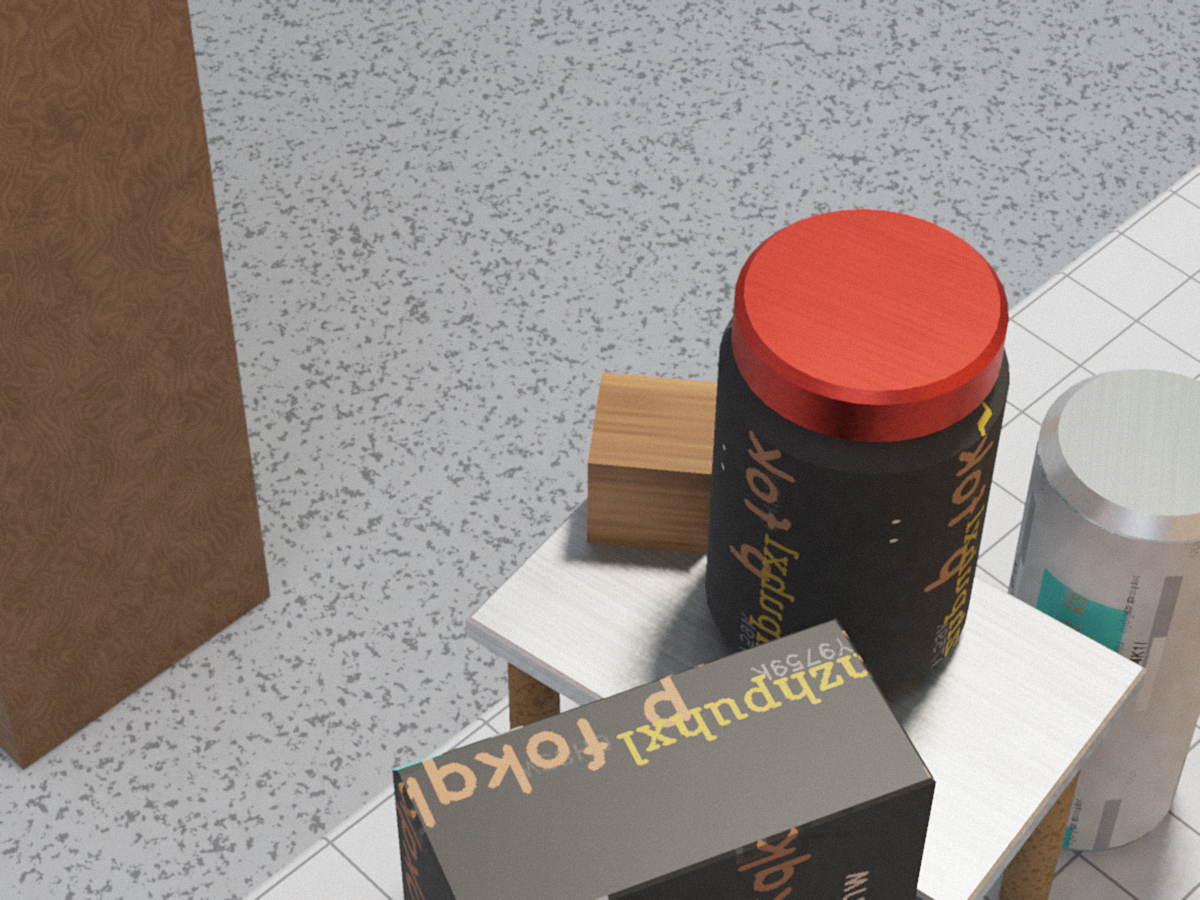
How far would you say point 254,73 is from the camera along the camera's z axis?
6.731 feet

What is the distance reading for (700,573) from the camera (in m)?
0.616

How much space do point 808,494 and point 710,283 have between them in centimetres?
136.9

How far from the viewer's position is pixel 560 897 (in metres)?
0.456

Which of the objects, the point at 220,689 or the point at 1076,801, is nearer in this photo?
the point at 1076,801

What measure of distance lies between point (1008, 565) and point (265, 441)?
43.45 inches

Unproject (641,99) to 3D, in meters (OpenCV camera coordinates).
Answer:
(0.032, -0.271, 2.034)

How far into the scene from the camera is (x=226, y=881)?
156.3 centimetres

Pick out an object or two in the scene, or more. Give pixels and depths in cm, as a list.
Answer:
- jar (856, 437): 52.5 cm
- cube (651, 463): 60.0 cm

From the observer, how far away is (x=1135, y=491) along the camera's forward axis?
1.937ft

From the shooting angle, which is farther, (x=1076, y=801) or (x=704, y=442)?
(x=1076, y=801)

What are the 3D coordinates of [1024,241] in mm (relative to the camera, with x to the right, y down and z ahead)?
(312, -153, 1932)

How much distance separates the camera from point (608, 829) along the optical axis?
1.528ft

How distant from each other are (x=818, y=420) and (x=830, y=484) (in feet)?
0.052

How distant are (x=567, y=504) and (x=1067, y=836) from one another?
1096mm

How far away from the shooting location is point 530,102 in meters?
2.031

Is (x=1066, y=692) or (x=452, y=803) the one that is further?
(x=1066, y=692)

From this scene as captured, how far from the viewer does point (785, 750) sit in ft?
1.566
